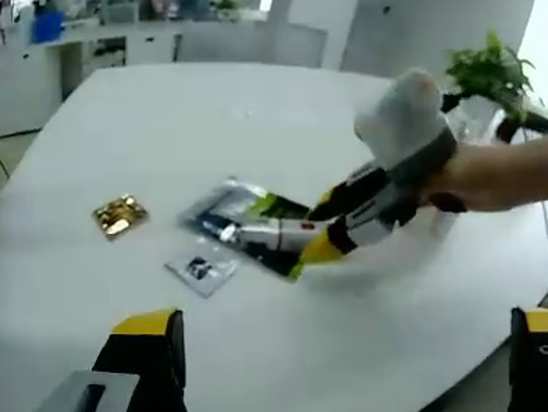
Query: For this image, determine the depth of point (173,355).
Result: Approximately 8.6 cm.
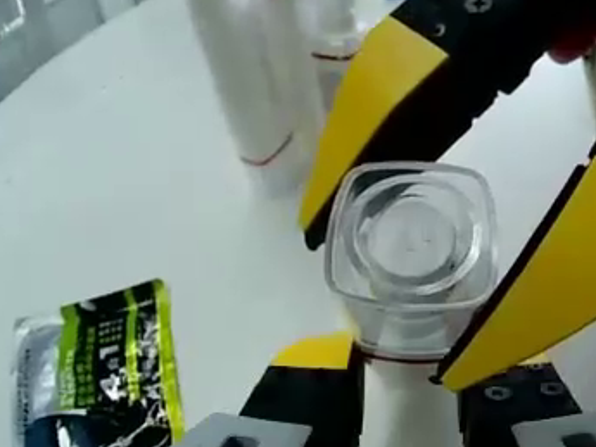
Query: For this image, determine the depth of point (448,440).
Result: Approximately 12.8 cm.
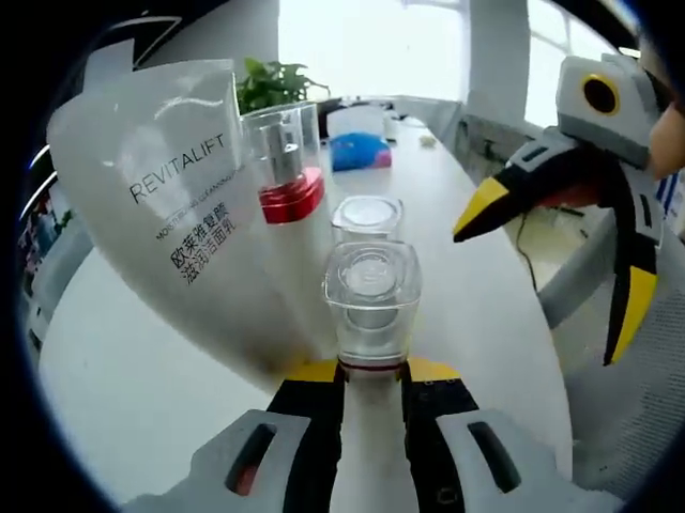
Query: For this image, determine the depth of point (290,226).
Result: Approximately 9.0 cm.
